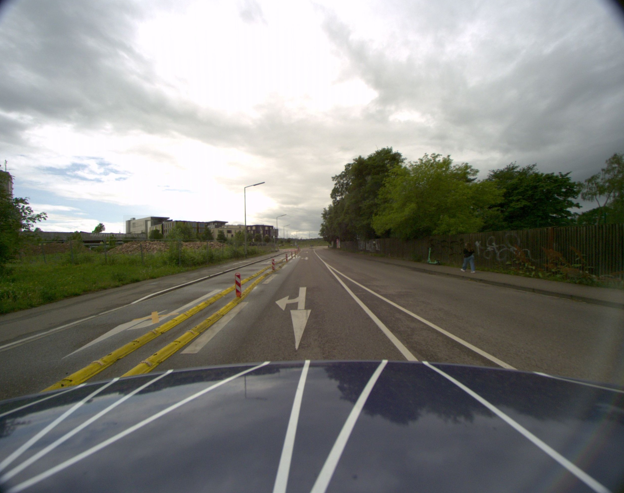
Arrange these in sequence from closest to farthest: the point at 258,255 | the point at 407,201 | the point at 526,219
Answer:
the point at 407,201
the point at 258,255
the point at 526,219

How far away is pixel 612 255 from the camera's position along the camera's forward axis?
7542 mm

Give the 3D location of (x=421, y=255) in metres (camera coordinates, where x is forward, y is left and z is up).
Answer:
(17.98, -8.52, -0.68)

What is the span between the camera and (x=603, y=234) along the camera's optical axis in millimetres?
7742

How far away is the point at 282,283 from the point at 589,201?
75.9m

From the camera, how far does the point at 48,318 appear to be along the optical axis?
542 centimetres

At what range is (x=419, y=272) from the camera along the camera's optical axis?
1405cm

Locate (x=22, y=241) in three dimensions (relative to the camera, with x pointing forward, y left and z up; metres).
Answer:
(10.83, 14.03, 0.24)

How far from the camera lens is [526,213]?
48.4 m

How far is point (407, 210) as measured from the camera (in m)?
15.3

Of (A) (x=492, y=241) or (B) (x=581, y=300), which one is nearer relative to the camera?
(B) (x=581, y=300)

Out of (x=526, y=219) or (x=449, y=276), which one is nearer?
(x=449, y=276)

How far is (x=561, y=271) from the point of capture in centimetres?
784

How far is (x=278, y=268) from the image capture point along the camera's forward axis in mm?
15649

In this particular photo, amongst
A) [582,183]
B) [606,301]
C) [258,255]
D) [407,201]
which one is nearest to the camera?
[606,301]

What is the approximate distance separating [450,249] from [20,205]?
23532 millimetres

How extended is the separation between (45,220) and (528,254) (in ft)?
74.7

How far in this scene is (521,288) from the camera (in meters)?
8.22

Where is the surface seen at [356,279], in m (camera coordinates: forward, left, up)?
(10.73, -2.07, -1.53)

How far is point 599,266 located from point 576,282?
81 cm

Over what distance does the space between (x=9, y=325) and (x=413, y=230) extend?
62.4ft

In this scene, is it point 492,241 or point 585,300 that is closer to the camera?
point 585,300

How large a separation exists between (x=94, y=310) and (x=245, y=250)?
22028mm
